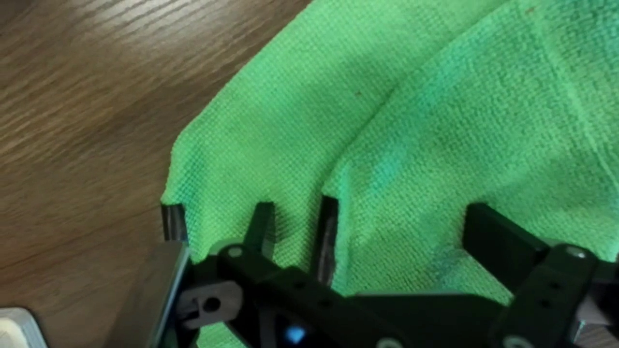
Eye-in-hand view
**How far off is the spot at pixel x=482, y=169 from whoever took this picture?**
146 millimeters

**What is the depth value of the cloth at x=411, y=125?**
144 millimeters

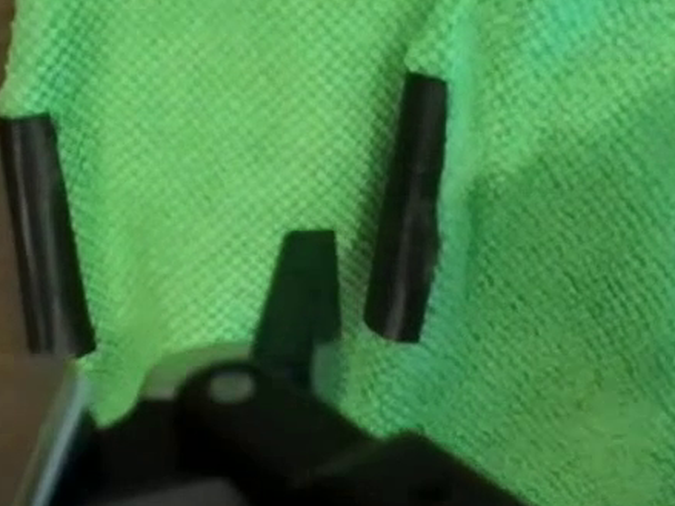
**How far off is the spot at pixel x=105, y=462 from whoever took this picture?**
118 millimeters

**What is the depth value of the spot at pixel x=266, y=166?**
207 millimeters

